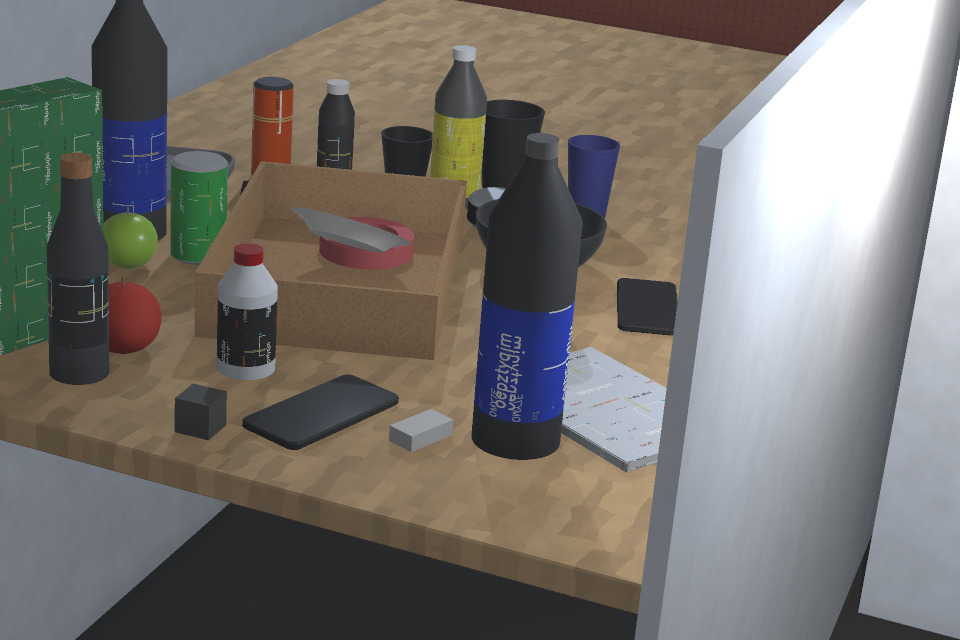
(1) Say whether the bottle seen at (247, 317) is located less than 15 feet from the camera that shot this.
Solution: Yes.
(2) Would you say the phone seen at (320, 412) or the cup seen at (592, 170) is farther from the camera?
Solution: The cup.
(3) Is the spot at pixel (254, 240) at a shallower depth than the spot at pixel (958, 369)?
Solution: Yes.
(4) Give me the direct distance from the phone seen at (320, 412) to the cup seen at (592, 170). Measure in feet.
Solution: About 2.2 feet.
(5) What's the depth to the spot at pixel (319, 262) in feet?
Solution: About 7.1 feet.
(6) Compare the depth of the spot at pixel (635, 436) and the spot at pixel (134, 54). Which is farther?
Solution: The spot at pixel (134, 54).
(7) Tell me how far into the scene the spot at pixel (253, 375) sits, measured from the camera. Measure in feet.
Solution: About 6.1 feet.
